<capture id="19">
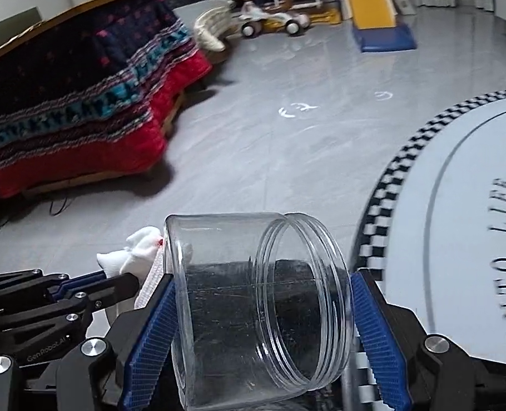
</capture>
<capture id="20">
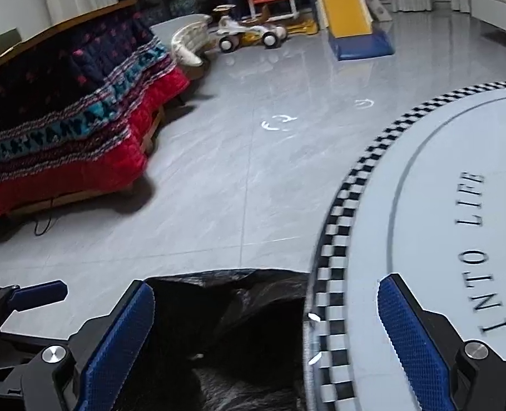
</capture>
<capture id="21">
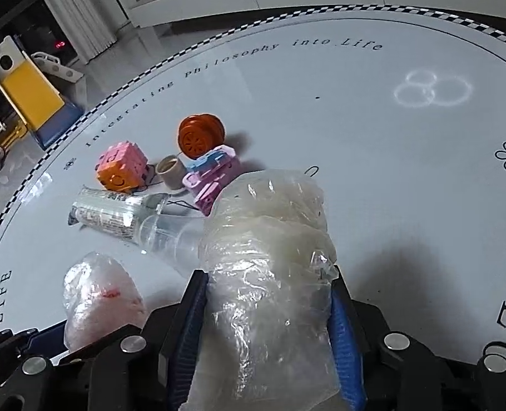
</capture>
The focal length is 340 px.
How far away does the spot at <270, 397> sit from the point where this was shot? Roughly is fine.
Roughly 9 centimeters

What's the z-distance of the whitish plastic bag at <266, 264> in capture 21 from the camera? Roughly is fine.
Roughly 11 centimeters

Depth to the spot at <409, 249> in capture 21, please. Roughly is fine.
Roughly 18 centimeters

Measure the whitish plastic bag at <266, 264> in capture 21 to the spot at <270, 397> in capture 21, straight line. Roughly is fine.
Roughly 4 centimeters

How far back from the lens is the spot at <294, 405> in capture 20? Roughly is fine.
Roughly 50 centimeters

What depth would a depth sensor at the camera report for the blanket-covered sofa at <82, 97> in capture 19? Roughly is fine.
Roughly 94 centimeters

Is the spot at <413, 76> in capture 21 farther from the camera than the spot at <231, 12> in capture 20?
No

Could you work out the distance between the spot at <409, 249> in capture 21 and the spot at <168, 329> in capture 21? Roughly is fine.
Roughly 15 centimeters

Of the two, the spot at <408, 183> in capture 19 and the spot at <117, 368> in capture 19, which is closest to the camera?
The spot at <117, 368> in capture 19

